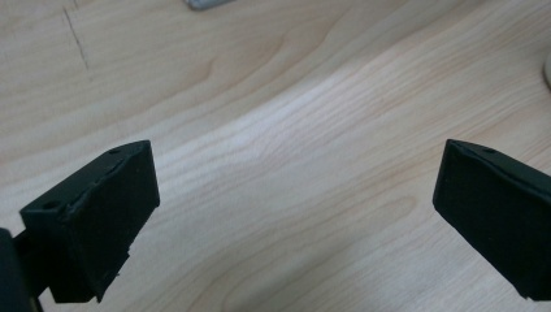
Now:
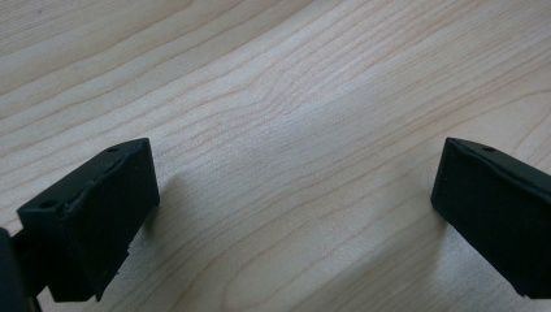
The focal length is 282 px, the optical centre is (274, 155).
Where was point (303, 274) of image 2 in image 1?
[280, 292]
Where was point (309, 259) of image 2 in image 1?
[285, 281]
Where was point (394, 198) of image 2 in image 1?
[350, 238]
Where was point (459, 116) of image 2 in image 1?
[403, 177]
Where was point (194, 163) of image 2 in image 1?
[204, 204]
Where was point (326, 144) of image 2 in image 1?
[303, 195]
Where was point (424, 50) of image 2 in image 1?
[382, 123]
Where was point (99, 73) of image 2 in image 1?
[135, 130]
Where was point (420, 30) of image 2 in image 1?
[380, 107]
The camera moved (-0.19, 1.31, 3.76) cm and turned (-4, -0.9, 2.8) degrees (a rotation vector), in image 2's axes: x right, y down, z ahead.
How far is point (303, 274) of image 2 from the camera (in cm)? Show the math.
Match in image 1: (280, 292)
Lens distortion: small
With the camera's turn undone = (280, 292) rotated by (4, 0.9, -2.8) degrees = (290, 268)
Disparity in x = 290 - 303 = -13 px
Pixels from centre = 290 - 274 = 16 px
Depth = (focal length * move right - pixels from centre * move ahead) / disparity = (282 * (-0.19) - 16 * 3.76) / (-13) = (-53.58 - 60.16) / (-13) = -113.74 / (-13) = 8.7 cm
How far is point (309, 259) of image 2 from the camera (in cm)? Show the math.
Match in image 1: (285, 281)
Lens distortion: small
With the camera's turn undone = (285, 281) rotated by (4, 0.9, -2.8) degrees = (295, 257)
Disparity in x = 295 - 309 = -14 px
Pixels from centre = 295 - 274 = 21 px
Depth = (focal length * move right - pixels from centre * move ahead) / disparity = (282 * (-0.19) - 21 * 3.76) / (-14) = (-53.58 - 78.96) / (-14) = -132.54 / (-14) = 9.5 cm
